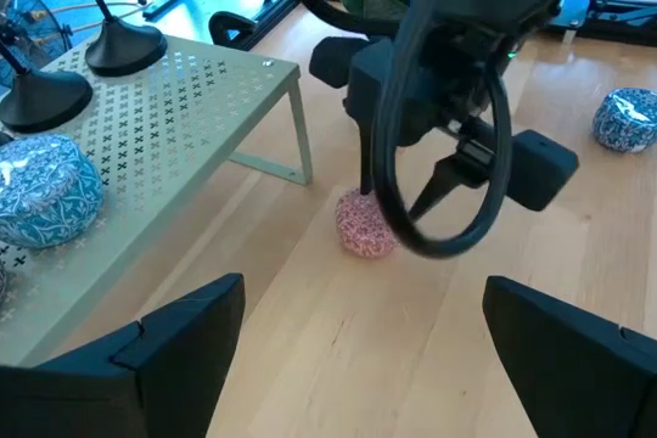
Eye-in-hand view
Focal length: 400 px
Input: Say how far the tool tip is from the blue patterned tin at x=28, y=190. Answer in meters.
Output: 0.186
